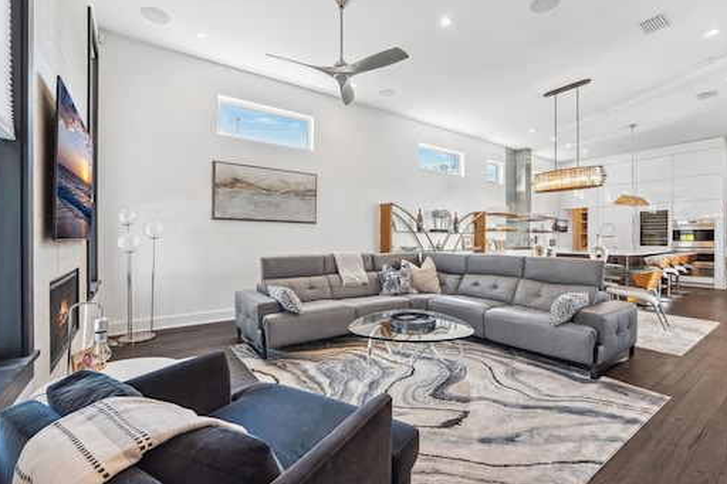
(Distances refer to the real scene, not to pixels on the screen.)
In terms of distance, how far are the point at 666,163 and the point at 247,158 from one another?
9579 mm

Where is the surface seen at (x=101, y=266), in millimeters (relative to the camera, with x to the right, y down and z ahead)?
(-2972, 264, 4256)

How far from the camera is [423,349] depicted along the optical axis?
364 centimetres

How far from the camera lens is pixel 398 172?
6.99m

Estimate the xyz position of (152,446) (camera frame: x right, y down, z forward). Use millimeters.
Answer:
(-398, 385, 718)

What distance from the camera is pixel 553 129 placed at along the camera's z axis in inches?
300

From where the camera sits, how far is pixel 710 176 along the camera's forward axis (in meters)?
8.00

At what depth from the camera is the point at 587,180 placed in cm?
517

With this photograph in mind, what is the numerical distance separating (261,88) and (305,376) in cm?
412

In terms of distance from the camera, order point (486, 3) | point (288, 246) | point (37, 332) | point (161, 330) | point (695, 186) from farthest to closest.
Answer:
point (695, 186) > point (288, 246) > point (161, 330) > point (486, 3) > point (37, 332)

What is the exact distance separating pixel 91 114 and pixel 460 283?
4571 mm

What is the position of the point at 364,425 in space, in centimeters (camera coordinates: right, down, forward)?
(0, 53, 109)

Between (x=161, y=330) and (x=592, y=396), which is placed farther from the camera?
(x=161, y=330)

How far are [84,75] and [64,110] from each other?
1.54 meters

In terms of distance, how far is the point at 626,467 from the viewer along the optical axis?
1.93 m

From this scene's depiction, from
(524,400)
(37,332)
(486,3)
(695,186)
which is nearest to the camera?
(37,332)

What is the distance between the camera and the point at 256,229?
17.4 feet

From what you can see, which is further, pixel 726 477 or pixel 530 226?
pixel 530 226

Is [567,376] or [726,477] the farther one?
[567,376]

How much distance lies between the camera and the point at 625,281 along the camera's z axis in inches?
230

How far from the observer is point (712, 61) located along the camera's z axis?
15.0ft

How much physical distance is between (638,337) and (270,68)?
18.6 ft

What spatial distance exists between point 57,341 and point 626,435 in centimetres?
337
